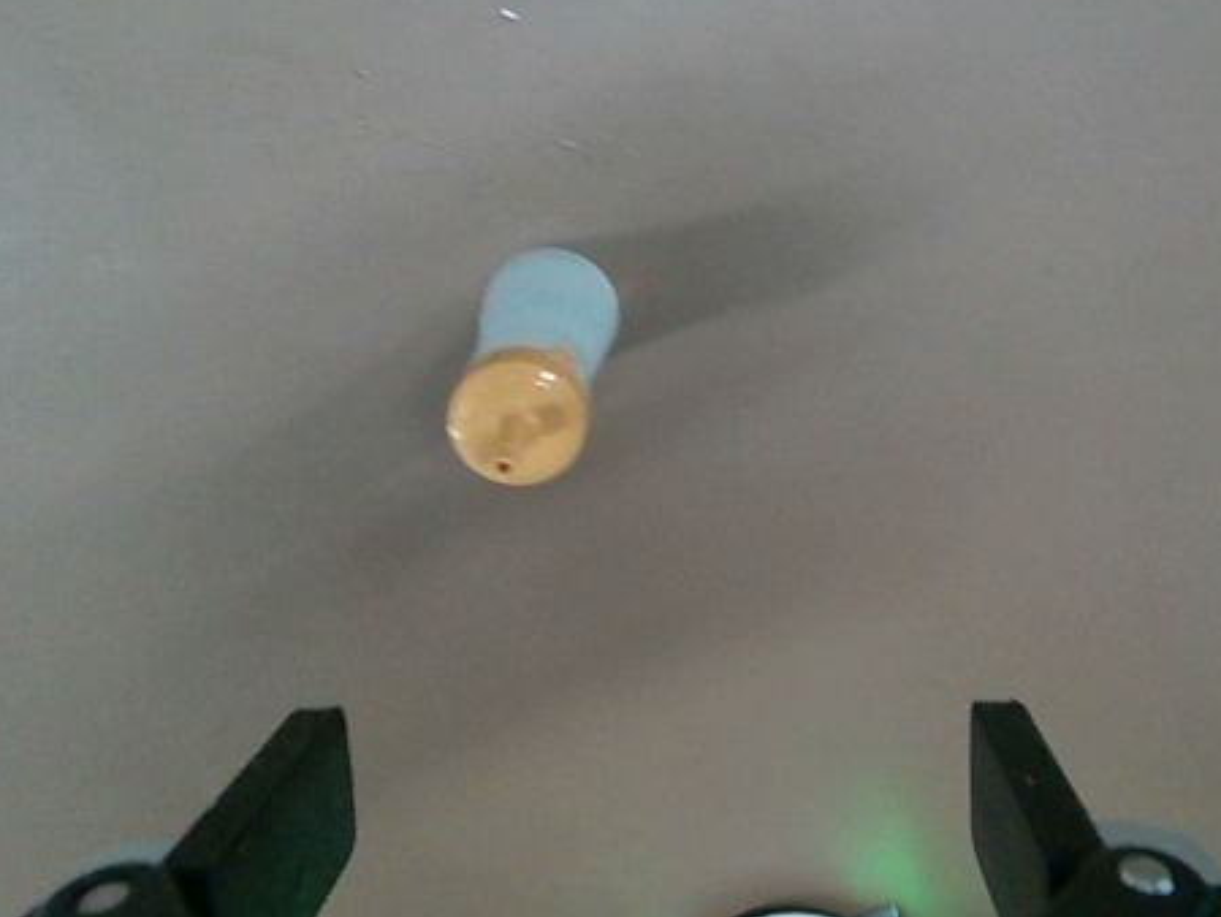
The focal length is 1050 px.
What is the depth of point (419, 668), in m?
0.63
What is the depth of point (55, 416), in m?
0.56
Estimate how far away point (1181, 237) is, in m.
0.58
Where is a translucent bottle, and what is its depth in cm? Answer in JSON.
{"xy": [549, 310], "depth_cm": 48.8}
